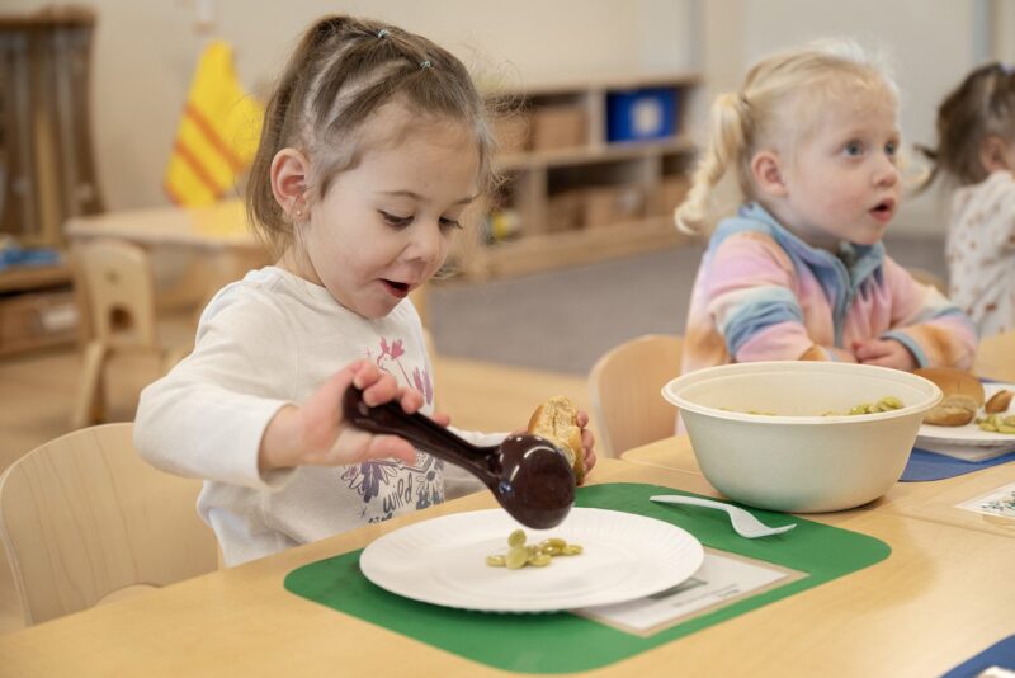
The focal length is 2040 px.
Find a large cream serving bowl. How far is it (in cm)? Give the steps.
Pixel: (799, 429)
Endpoints: (685, 424), (916, 432)
Span in the image = sqrt((916 - 685)**2 + (432 - 424)**2) = 231 px
Physical span ~ 16.0 cm
Depth = focal length * physical span / span in the image = 2040 * 16.0 / 231 = 141.3 cm
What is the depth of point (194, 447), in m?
1.305
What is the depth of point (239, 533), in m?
1.514
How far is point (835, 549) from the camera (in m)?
1.342
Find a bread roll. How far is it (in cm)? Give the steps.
Pixel: (561, 431)
Endpoints: (546, 401), (584, 479)
Span in the image = sqrt((584 - 546)**2 + (479 - 401)**2) = 87 px
Physical span ~ 6.4 cm
Depth = focal length * physical span / span in the image = 2040 * 6.4 / 87 = 150.1 cm
